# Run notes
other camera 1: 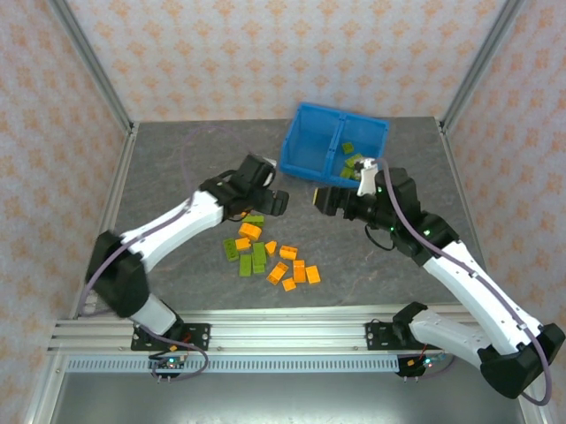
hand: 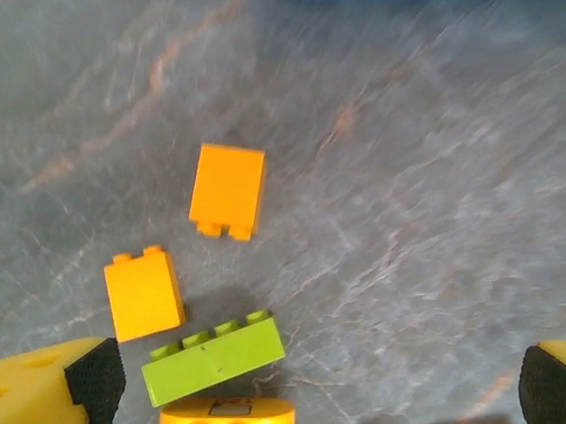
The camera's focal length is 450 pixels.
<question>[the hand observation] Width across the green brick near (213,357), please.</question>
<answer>I'd put it at 0.026 m.</answer>
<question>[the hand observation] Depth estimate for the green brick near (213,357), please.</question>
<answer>Somewhere near 0.207 m.</answer>
